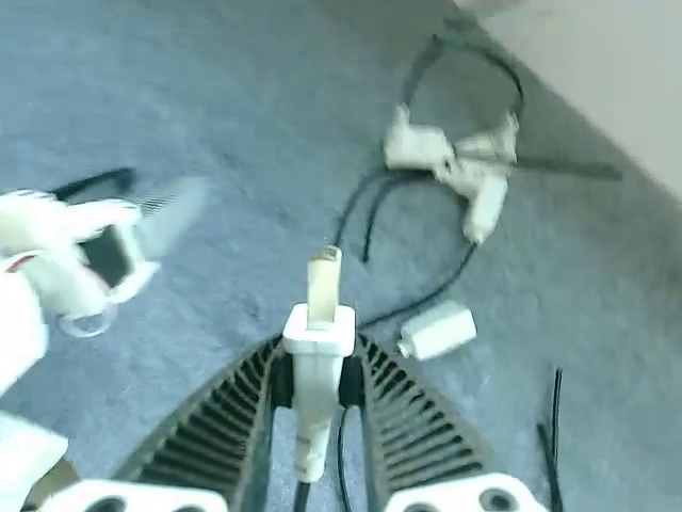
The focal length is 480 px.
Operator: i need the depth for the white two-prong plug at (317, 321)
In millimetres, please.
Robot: 114mm.
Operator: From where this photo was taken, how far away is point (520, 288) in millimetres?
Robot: 391mm.
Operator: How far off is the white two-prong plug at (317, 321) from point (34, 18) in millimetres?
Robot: 483mm.
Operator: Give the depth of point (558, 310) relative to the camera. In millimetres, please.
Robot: 388mm.
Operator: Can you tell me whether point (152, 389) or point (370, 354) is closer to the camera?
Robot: Point (370, 354).
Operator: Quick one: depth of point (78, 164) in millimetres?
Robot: 385mm.
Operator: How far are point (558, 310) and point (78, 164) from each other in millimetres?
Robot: 402mm.
